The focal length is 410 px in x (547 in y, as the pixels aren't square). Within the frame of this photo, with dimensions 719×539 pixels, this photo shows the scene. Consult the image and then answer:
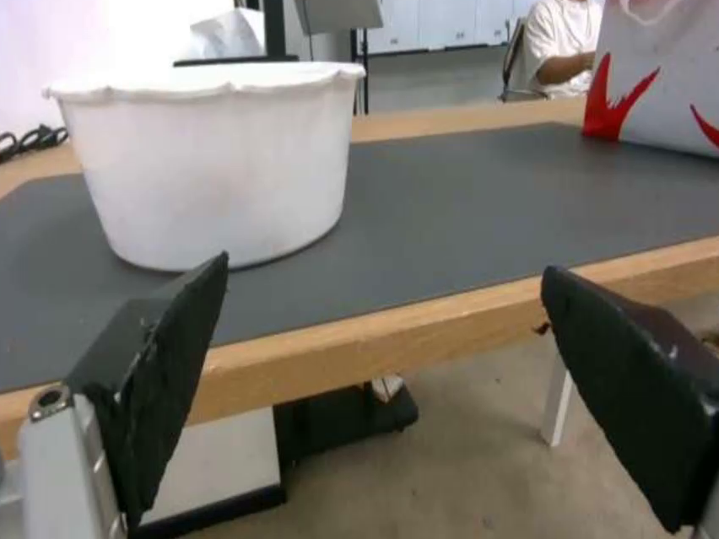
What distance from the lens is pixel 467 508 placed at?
3.615 feet

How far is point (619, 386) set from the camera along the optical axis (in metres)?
0.093

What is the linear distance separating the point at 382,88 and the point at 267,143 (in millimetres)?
3027

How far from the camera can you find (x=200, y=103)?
0.762 ft

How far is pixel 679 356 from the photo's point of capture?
8.3cm

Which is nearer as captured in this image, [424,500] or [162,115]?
[162,115]

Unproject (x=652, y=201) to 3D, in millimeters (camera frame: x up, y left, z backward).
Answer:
(47, -269, -380)

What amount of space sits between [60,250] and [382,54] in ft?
9.179

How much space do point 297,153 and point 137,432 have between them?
210mm

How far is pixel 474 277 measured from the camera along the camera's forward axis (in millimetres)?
276

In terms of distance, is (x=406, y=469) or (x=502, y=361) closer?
(x=406, y=469)

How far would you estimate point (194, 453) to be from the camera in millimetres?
1029

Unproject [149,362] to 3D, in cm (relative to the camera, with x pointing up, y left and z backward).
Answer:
(-1.5, 4.5, -8.7)

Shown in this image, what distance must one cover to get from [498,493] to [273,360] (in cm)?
109.4

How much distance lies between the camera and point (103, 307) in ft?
0.837

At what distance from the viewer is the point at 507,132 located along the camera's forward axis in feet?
2.135

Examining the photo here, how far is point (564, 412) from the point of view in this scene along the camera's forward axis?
4.129 feet

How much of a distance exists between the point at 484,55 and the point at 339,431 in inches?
110.26

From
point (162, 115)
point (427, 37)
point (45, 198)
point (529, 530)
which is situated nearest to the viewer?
point (162, 115)

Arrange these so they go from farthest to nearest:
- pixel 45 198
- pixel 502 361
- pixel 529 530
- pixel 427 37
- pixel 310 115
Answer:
pixel 427 37 > pixel 502 361 > pixel 529 530 > pixel 45 198 > pixel 310 115

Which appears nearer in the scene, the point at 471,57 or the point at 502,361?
the point at 502,361

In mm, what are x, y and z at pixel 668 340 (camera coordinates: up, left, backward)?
(-11, -65, -86)

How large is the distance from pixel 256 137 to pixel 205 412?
4.97 inches
